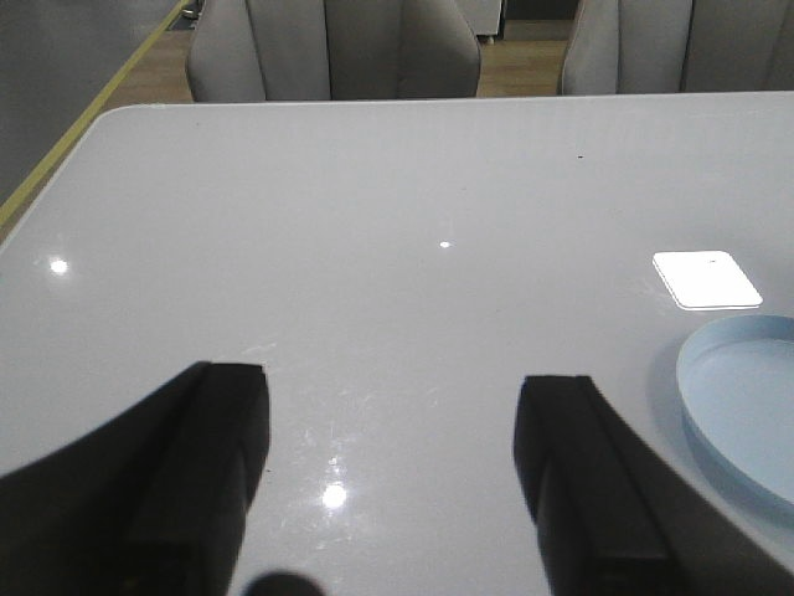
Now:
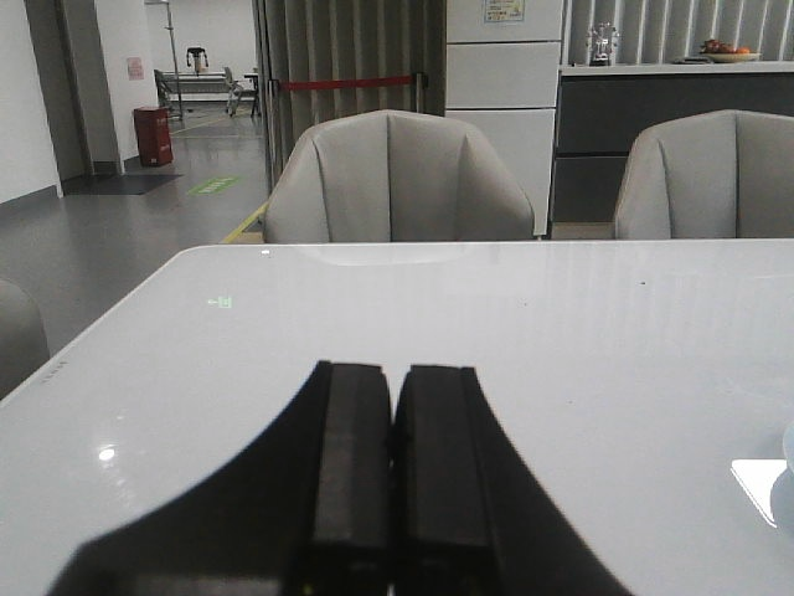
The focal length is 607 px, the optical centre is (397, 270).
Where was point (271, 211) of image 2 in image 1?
[195, 54]
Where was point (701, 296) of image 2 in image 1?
[633, 172]
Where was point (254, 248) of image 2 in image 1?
[182, 111]
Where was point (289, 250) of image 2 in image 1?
[219, 113]
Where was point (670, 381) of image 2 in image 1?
[590, 281]
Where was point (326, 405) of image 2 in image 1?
on the gripper
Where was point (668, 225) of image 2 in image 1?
[615, 68]
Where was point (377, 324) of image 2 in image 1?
[316, 216]
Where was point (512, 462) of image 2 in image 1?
on the gripper
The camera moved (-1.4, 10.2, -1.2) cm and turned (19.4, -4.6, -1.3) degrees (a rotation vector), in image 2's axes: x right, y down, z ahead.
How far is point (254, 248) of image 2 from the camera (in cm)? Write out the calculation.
Same point in image 1: (182, 111)
Lens distortion: small
Corrected for the turn = (182, 111) rotated by (-19.4, 4.6, 1.3) degrees = (243, 317)
Disparity in y = 317 - 248 = 69 px
Pixels from centre = 317 - 270 = 47 px
Depth = (focal length * move down - pixels from centre * move ahead) / disparity = (607 * 10.2 - 47 * (-1.2)) / 69 = (6191.4 - (-56.4)) / 69 = 6247.8 / 69 = 90.5 cm
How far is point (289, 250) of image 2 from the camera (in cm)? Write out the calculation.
Same point in image 1: (219, 113)
Lens distortion: small
Corrected for the turn = (219, 113) rotated by (-19.4, 4.6, 1.3) degrees = (277, 320)
Disparity in y = 320 - 250 = 70 px
Pixels from centre = 320 - 270 = 50 px
Depth = (focal length * move down - pixels from centre * move ahead) / disparity = (607 * 10.2 - 50 * (-1.2)) / 70 = (6191.4 - (-60)) / 70 = 6251.4 / 70 = 89.3 cm
